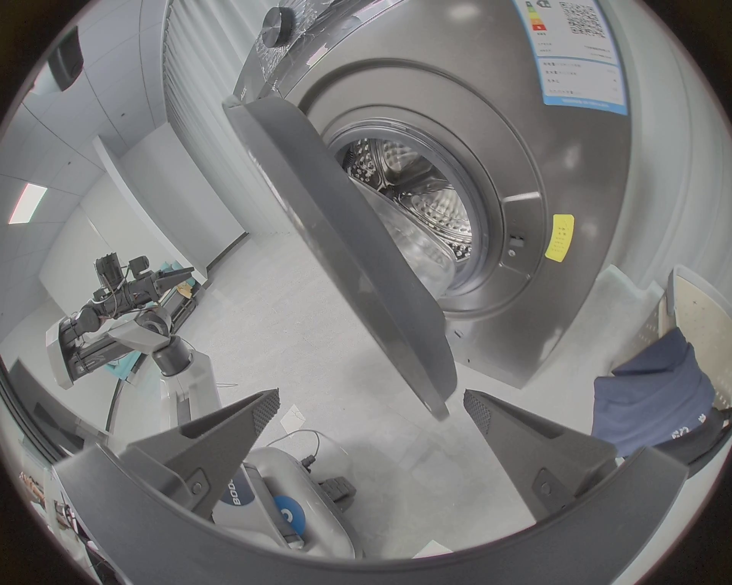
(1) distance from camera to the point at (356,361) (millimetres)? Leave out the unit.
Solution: 715
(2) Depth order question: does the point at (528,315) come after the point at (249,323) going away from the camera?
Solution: nope
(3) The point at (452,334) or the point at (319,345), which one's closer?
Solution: point at (452,334)
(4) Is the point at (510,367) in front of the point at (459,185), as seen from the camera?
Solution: nope
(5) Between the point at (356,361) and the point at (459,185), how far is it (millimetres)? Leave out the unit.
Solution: 662
